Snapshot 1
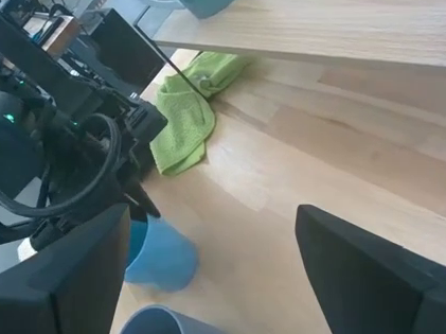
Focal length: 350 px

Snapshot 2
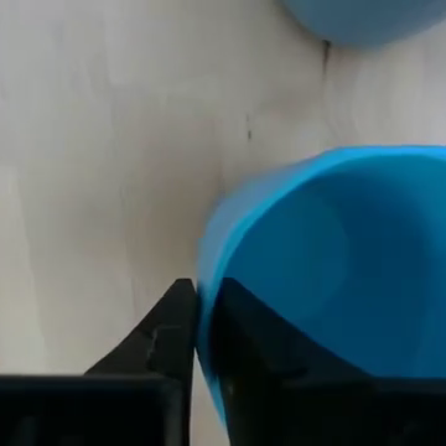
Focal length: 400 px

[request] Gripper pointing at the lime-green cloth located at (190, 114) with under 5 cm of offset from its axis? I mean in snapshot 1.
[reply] No
